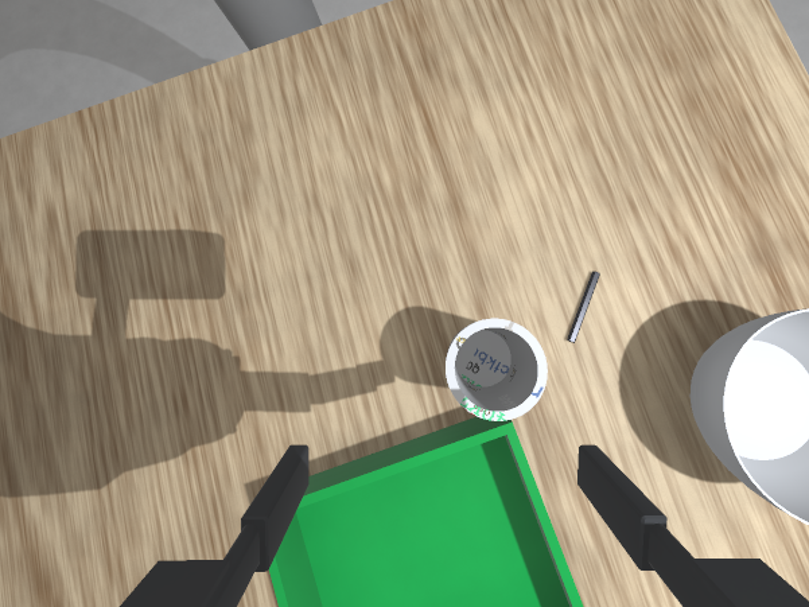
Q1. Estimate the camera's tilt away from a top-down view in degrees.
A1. 9

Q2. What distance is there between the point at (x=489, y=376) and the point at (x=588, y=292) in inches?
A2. 3.7

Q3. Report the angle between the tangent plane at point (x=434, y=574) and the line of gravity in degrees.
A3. 90

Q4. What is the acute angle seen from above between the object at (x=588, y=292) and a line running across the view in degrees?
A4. 67

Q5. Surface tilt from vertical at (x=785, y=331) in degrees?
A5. 27

